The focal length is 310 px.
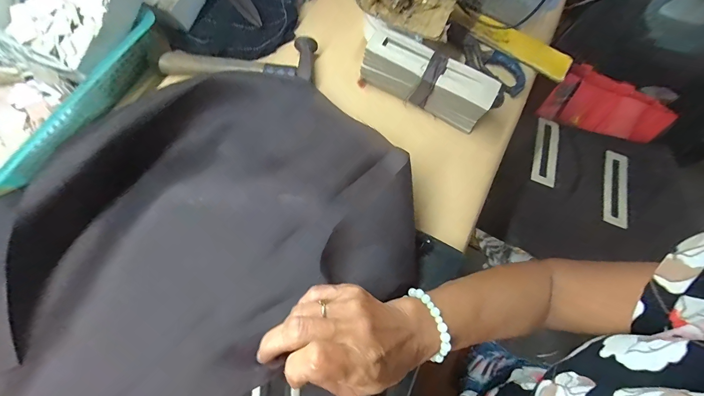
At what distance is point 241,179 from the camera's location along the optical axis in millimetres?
319

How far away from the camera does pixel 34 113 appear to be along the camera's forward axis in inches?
12.72

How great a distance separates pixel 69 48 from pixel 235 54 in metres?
0.168

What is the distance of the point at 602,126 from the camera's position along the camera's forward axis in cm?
69.5

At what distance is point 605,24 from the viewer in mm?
600

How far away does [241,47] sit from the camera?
0.399 metres

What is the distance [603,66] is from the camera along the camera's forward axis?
67.0 centimetres

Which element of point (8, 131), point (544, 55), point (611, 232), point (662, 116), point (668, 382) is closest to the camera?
point (668, 382)

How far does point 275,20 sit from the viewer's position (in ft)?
1.353

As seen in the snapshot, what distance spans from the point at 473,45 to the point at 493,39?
0.104 feet

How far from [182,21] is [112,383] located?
0.394m

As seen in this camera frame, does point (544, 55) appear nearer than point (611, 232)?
Yes

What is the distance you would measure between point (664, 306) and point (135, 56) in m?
0.538

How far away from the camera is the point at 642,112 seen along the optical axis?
2.065ft

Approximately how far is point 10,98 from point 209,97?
0.650 feet

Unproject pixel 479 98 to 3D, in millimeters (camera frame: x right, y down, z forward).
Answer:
(142, -111, 342)

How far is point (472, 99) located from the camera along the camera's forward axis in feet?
1.124

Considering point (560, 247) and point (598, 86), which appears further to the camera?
point (598, 86)

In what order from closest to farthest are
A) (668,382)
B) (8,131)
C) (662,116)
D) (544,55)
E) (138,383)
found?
(668,382) < (138,383) < (8,131) < (544,55) < (662,116)

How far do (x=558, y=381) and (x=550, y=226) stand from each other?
15.40 inches

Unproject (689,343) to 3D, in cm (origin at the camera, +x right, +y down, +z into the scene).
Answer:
(20.0, 8.6, 18.2)

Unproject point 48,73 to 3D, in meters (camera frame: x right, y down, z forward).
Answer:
(-0.334, -0.137, 0.338)
